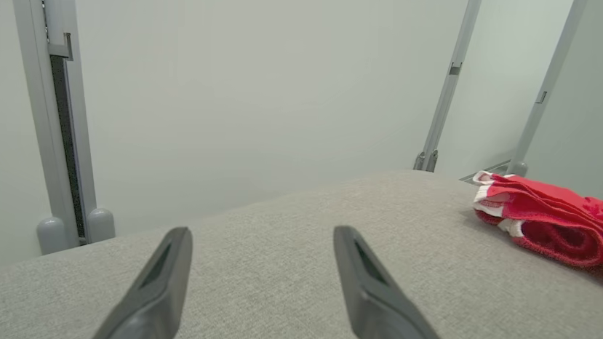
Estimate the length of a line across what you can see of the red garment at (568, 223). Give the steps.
Actual size ~ 6.3 cm
Endpoints: (554, 258), (579, 197)
Size in the image = sqrt((579 - 554)**2 + (258 - 197)**2) = 66 px
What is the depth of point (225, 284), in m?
0.252
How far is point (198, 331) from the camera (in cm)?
21.0
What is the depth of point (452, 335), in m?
0.223
